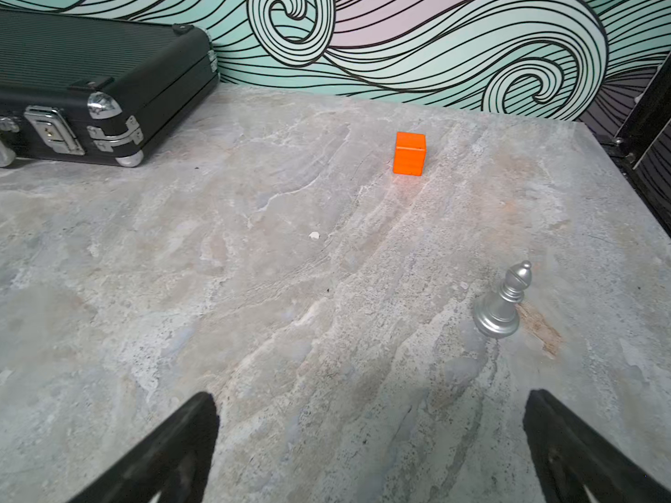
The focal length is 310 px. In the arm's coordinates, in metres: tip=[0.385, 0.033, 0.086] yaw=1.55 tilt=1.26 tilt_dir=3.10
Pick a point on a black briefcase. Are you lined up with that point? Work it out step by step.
Black briefcase: pixel (40, 85)
Going straight down, the gripper lands at: (352, 469)
Error right in the picture ~ -0.277 m
Error up in the picture ~ 0.229 m
Picture right, in the arm's axes = (cos(yaw), sin(yaw)) = (cos(1.55), sin(1.55)) = (0.021, 1.000)
Picture up, in the arm's axes = (-sin(yaw), cos(yaw)) = (-1.000, 0.021)
Move = error right * picture right + error up * picture up = -0.277 * (0.021, 1.000) + 0.229 * (-1.000, 0.021) = (-0.235, -0.272) m
Goal = tip + move = (0.385, 0.033) + (-0.235, -0.272) = (0.150, -0.239) m
Length of the move = sqrt((-0.235)**2 + (-0.272)**2) = 0.359 m
Lined up (within 0.02 m)? 0.359 >= 0.02, so no
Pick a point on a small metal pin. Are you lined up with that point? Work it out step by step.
Small metal pin: pixel (496, 314)
Going straight down, the gripper lands at: (352, 469)
Error right in the picture ~ 0.089 m
Error up in the picture ~ 0.077 m
Picture right, in the arm's axes = (cos(yaw), sin(yaw)) = (cos(1.55), sin(1.55)) = (0.021, 1.000)
Picture up, in the arm's axes = (-sin(yaw), cos(yaw)) = (-1.000, 0.021)
Move = error right * picture right + error up * picture up = 0.089 * (0.021, 1.000) + 0.077 * (-1.000, 0.021) = (-0.075, 0.091) m
Goal = tip + move = (0.385, 0.033) + (-0.075, 0.091) = (0.310, 0.124) m
Length of the move = sqrt((-0.075)**2 + 0.091**2) = 0.118 m
Lined up (within 0.02 m)? 0.118 >= 0.02, so no
